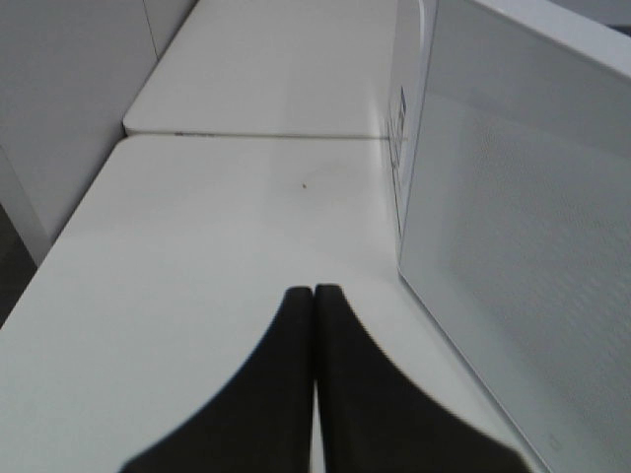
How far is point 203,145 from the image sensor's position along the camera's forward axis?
624 millimetres

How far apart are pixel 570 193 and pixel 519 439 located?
186 millimetres

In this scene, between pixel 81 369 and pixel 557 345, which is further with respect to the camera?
pixel 81 369

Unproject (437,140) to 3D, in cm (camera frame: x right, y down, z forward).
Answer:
(8.5, -5.1, 33.3)

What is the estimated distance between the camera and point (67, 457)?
1.074 ft

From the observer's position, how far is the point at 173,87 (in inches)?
29.17

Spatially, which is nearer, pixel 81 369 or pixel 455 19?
pixel 455 19

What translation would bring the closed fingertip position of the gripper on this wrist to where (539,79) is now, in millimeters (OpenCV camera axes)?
(110, -98, 117)

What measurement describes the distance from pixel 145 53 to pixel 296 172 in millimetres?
342

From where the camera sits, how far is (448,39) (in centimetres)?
29.4

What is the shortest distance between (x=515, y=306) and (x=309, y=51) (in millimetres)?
632

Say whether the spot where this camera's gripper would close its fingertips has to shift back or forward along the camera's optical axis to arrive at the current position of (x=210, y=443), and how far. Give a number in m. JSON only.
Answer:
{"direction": "back", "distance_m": 0.060}

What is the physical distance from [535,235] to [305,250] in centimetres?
24.3

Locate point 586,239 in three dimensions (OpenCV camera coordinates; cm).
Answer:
(13.3, 1.2, 23.9)

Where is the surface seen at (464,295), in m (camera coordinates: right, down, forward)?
(0.109, 0.058, 0.351)

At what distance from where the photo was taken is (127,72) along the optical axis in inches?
26.62

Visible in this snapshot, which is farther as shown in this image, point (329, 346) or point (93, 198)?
point (93, 198)

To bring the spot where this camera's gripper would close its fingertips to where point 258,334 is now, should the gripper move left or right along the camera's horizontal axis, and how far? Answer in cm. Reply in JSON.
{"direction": "left", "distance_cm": 4.5}

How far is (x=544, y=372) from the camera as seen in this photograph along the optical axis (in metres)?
0.293

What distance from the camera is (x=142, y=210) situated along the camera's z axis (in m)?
0.527

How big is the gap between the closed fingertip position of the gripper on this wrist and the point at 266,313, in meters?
0.303

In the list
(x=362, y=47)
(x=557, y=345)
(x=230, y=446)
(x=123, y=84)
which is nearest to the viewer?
(x=230, y=446)

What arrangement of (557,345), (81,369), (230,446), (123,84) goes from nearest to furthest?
1. (230,446)
2. (557,345)
3. (81,369)
4. (123,84)

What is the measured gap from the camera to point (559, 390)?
0.934 ft

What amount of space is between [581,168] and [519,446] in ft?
0.661

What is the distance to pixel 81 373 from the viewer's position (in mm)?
376

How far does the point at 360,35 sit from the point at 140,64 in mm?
382
